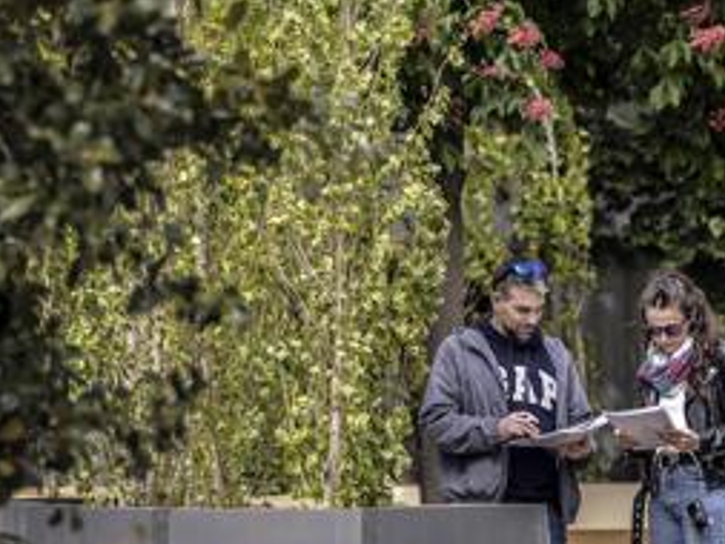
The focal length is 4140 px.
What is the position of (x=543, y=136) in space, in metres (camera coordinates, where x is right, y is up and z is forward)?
(0.95, 0.72, 21.92)

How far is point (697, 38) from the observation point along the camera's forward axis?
2238 cm

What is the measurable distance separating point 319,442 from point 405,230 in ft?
3.67

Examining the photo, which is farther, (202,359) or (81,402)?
(202,359)

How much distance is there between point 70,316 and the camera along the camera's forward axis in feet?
47.3

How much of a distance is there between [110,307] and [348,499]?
1.05 m

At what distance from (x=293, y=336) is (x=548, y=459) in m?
0.99

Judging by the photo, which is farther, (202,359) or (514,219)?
(514,219)

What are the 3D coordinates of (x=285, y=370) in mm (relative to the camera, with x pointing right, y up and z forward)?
(-256, -327, 13726)

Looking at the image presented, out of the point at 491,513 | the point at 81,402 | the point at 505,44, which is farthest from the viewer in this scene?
the point at 505,44

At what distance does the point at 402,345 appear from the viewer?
46.5ft

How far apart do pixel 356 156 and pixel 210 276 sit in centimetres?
570

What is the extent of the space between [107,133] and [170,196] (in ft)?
21.3

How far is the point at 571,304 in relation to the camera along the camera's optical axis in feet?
68.9

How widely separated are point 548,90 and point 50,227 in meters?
14.6

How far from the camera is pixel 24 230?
24.2 ft

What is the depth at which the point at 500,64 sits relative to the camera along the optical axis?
2150cm

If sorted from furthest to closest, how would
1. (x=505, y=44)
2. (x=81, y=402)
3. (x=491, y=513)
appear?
(x=505, y=44)
(x=491, y=513)
(x=81, y=402)

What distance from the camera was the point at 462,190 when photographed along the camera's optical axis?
2139 centimetres

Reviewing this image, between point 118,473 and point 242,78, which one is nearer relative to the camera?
point 242,78

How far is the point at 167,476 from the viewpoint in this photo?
1394 cm

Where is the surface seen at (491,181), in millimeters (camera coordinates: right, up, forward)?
(639, 448, 20559)

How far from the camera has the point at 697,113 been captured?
23435 millimetres
